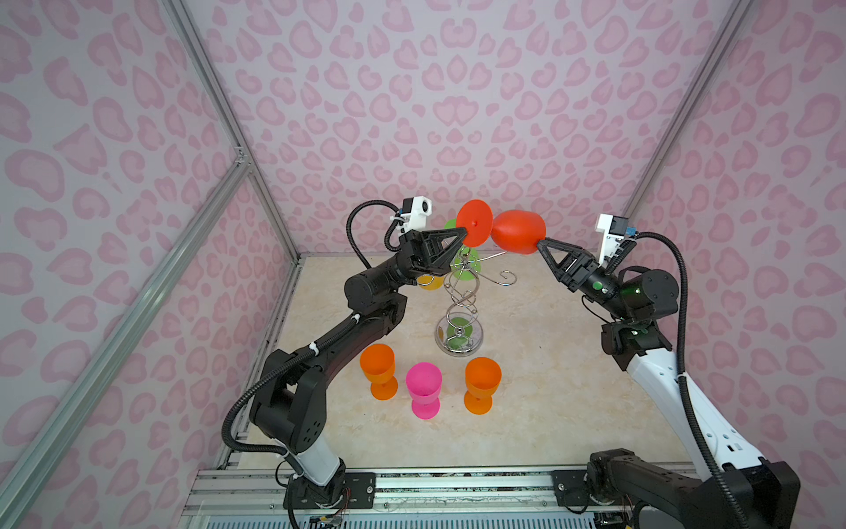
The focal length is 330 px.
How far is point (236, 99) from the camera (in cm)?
84.7
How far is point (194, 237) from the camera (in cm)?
72.0
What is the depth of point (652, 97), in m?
0.858
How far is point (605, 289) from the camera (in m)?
0.571
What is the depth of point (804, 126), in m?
0.619
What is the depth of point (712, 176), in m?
0.814
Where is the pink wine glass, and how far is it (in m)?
(425, 391), 0.730 m
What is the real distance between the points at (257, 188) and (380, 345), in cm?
64.0
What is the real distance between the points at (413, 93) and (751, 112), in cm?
76.3
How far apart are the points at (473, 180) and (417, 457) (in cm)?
79.9
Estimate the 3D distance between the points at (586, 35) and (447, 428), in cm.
99.7
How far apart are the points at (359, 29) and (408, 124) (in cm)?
23.5
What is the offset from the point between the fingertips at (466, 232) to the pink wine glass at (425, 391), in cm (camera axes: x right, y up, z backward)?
-7.3, -32.3, -19.0
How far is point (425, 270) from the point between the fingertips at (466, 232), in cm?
9.8
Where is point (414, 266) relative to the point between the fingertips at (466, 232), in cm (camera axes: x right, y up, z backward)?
-8.5, -5.5, -0.1
